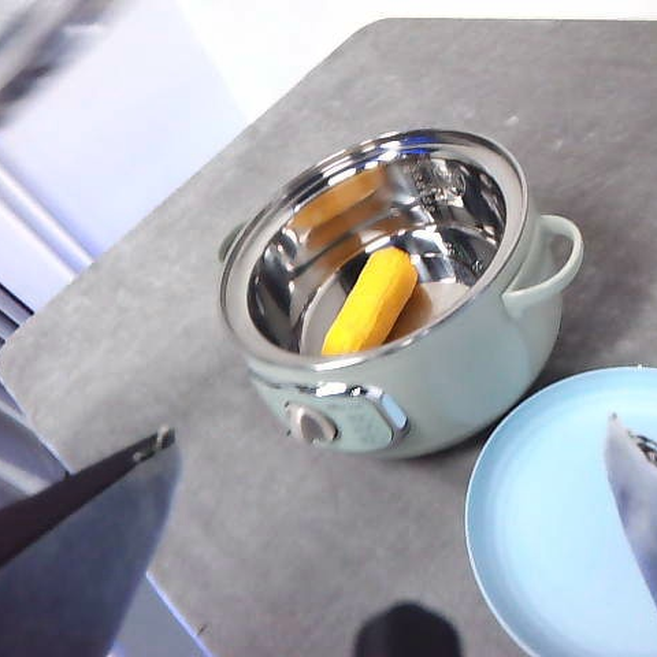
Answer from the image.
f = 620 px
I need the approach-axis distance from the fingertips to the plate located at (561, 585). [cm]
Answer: 17.5 cm.
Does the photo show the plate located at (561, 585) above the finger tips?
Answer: No.
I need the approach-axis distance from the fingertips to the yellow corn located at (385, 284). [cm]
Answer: 34.7 cm.
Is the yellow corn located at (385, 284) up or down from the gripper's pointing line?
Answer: Down.
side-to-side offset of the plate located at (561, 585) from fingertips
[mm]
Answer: 99 mm to the right.
